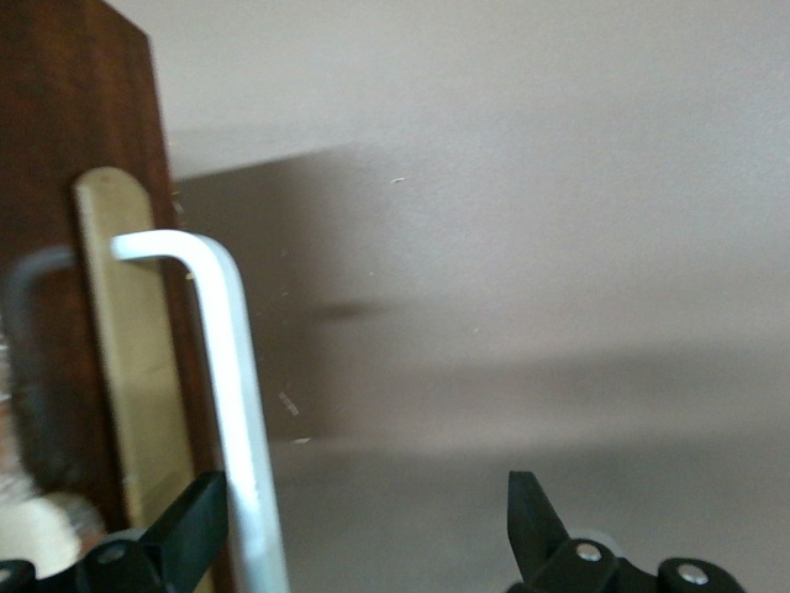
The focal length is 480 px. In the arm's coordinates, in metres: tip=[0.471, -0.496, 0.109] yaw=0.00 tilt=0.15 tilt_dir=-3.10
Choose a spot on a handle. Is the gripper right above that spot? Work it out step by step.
Handle: at (256, 538)
Where the gripper would land: (412, 388)
Offset right in the picture ≈ -0.029 m
Offset up in the picture ≈ -0.006 m
Picture right, in the arm's axes = (cos(yaw), sin(yaw)) = (cos(0.00), sin(0.00)) = (1.000, 0.000)
Picture up, in the arm's axes = (-sin(yaw), cos(yaw)) = (0.000, 1.000)
Move = offset right × picture right + offset up × picture up = -0.029 × (1.000, 0.000) + (-0.006) × (0.000, 1.000) = (-0.029, -0.006) m
Target = tip + move = (0.471, -0.496) + (-0.029, -0.006) = (0.442, -0.502) m
Distance to move = √((-0.029)² + (-0.006)²) = 0.030 m
Lined up (within 0.02 m)? 0.030 ≥ 0.02, so no
